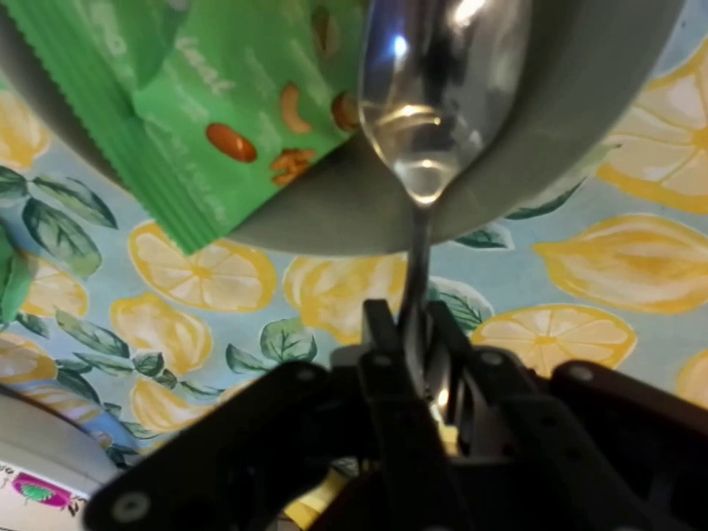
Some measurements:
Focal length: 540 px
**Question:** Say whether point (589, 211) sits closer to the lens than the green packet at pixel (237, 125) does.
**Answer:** No

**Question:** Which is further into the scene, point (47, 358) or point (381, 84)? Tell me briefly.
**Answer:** Point (47, 358) is the farther one.

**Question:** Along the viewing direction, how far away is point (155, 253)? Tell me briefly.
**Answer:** It's roughly 27.9 cm from the lens.

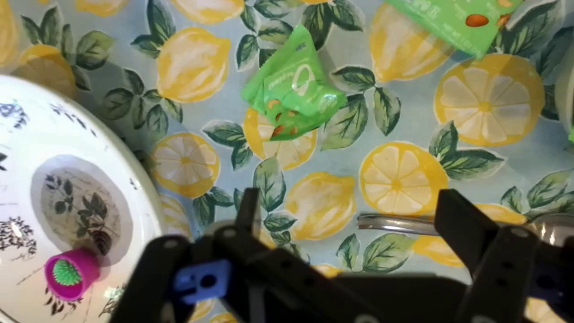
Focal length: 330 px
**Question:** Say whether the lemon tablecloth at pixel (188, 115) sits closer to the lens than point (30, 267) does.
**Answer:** Yes

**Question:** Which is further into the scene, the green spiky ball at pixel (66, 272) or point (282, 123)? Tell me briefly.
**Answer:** The green spiky ball at pixel (66, 272) is the farther one.

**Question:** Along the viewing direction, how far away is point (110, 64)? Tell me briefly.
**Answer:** It's roughly 34.7 cm from the lens.

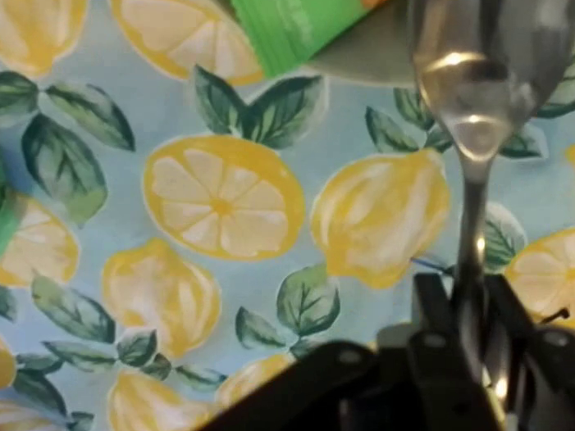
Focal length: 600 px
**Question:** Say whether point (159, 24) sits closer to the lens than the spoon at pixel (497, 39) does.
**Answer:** No

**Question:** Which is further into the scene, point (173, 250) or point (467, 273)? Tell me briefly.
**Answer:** Point (173, 250) is the farther one.

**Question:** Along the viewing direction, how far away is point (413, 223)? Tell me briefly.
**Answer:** It's roughly 29.5 cm from the lens.

